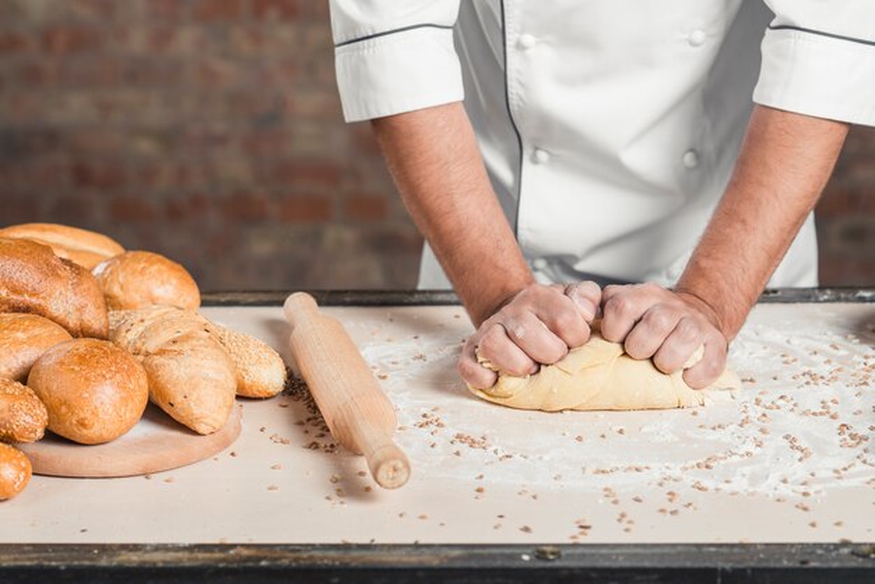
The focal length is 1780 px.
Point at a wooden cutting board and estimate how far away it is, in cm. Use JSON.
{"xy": [133, 449], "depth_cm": 154.1}
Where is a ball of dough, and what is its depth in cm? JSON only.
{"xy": [598, 382], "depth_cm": 167.4}
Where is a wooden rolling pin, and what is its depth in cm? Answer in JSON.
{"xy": [345, 390], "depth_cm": 162.6}
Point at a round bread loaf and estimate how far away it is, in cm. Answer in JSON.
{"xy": [90, 390], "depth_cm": 151.9}
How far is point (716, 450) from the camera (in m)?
1.577
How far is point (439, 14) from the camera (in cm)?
194.6
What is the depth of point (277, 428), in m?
1.652
